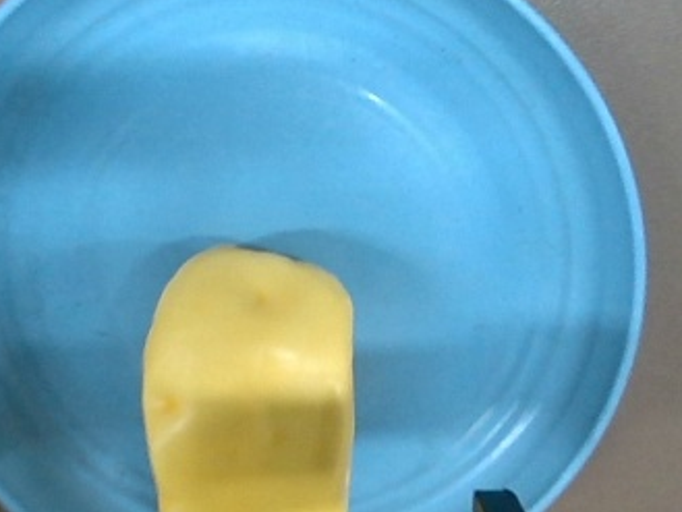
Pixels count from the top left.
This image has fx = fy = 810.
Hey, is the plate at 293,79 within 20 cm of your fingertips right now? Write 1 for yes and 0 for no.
1
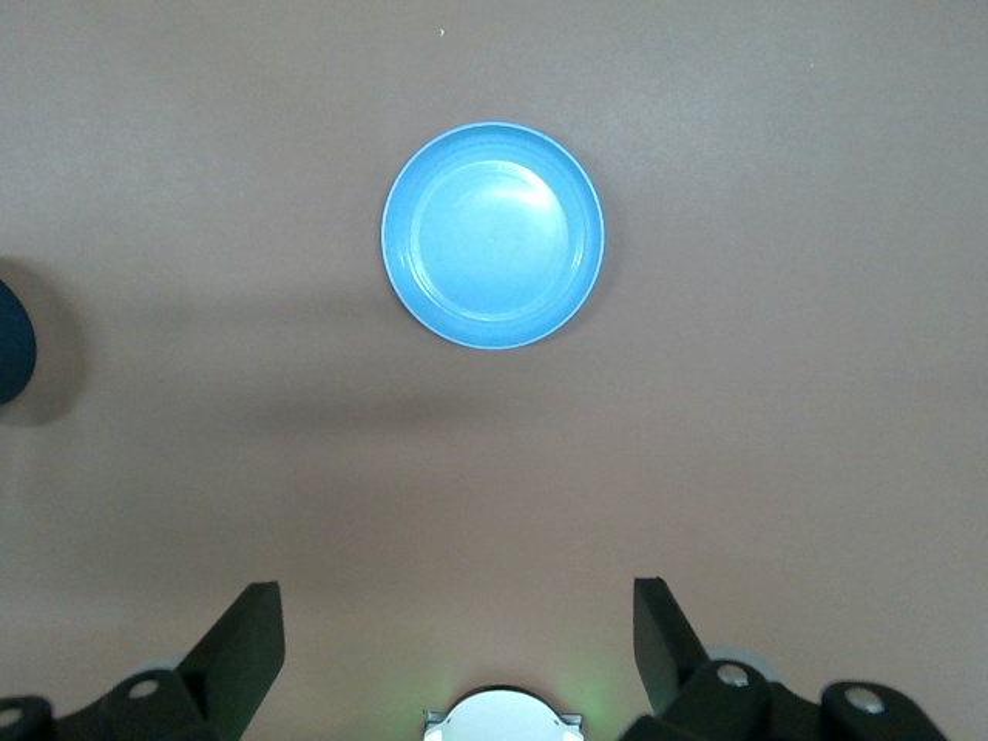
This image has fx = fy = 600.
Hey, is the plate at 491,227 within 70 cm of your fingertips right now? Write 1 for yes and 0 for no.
1
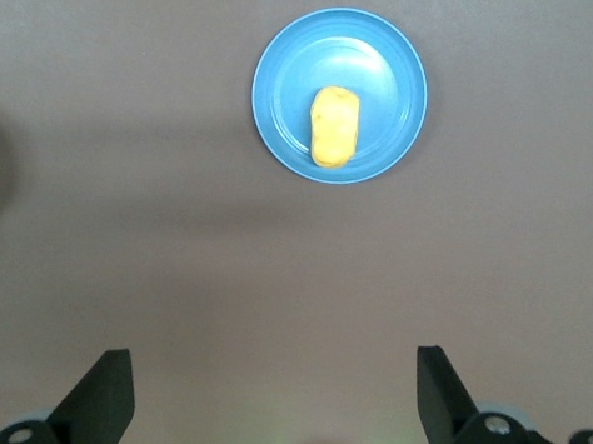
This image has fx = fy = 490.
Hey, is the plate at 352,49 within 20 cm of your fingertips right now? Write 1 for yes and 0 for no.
0
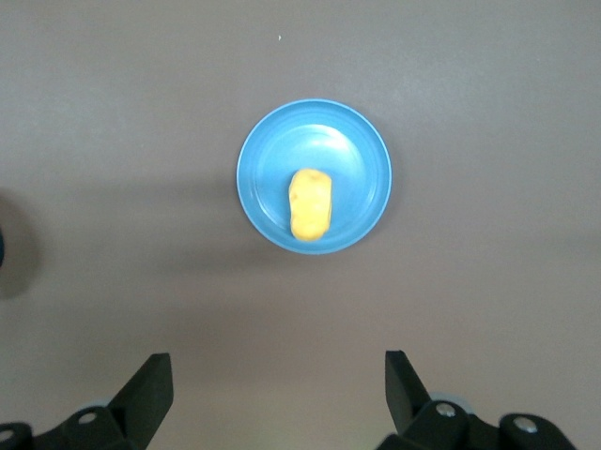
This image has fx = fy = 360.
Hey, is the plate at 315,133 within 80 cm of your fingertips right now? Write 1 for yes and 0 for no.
1
